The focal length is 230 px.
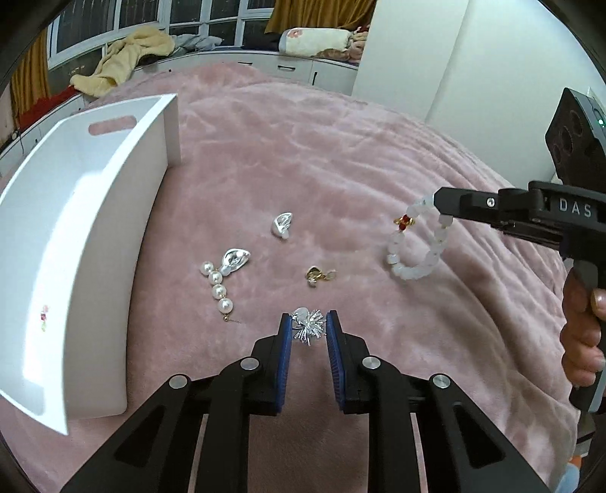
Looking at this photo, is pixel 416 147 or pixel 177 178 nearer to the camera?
pixel 177 178

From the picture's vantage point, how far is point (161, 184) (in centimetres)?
22.4

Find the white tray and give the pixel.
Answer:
[94, 227]

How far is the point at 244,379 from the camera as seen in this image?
2.71 inches

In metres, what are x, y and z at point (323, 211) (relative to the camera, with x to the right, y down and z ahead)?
(0.019, -0.052, 0.236)

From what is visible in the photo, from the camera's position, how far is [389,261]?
207 mm

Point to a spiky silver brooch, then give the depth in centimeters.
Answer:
[310,328], 12.0 centimeters

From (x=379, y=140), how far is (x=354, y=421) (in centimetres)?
40.4

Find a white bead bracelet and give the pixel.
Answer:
[416, 242]

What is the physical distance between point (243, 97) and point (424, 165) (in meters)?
0.383

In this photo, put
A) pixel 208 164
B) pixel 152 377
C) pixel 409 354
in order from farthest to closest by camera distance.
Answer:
pixel 208 164 > pixel 409 354 > pixel 152 377

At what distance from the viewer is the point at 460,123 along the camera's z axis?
80.7cm

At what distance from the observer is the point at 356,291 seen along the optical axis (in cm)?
18.7

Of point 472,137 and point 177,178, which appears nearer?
point 177,178

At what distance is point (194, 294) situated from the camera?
16.7 cm

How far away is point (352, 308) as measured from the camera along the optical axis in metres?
0.178

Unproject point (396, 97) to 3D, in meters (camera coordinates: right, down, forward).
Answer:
(0.426, -0.771, 0.828)

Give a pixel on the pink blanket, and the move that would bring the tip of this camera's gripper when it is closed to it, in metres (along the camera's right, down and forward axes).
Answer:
[341,151], offset (0.053, -0.200, 0.187)

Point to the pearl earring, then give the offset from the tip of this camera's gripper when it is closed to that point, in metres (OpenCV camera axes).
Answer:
(222,278), offset (-0.066, -0.021, 0.046)

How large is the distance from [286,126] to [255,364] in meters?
0.372

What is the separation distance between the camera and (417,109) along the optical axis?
0.829 meters

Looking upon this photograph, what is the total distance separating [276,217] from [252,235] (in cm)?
3.0
